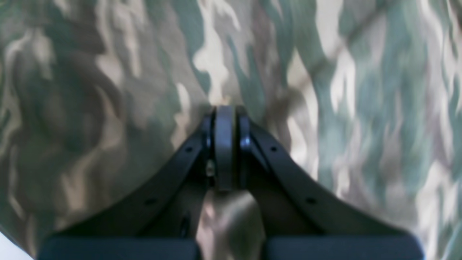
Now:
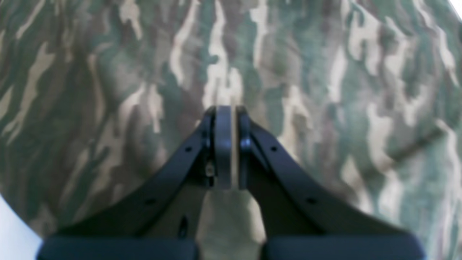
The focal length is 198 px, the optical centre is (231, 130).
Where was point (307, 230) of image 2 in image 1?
on the gripper
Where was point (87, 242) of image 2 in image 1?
on the gripper
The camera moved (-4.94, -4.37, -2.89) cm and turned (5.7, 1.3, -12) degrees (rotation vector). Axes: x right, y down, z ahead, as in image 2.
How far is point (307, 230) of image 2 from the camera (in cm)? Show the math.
Match in image 1: it moves with the camera, so can't triangulate
Estimated depth ≈ 5.3 cm
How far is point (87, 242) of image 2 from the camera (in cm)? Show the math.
Match in image 1: it moves with the camera, so can't triangulate
Estimated depth ≈ 3.7 cm
